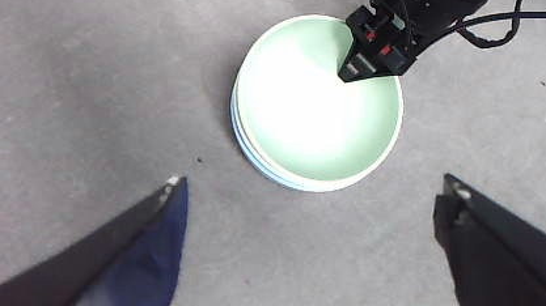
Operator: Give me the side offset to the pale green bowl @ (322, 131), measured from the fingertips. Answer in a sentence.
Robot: The lateral move that lines the hand up with the pale green bowl is 0.8 cm right.
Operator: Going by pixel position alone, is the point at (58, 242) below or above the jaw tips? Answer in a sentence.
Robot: In the picture, the point at (58, 242) is below the jaw tips.
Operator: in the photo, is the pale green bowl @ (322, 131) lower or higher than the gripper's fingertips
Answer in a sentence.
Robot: The pale green bowl @ (322, 131) is higher in the photo.
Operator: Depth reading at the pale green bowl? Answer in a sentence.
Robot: The camera sees the pale green bowl at a depth of 51.5 cm.
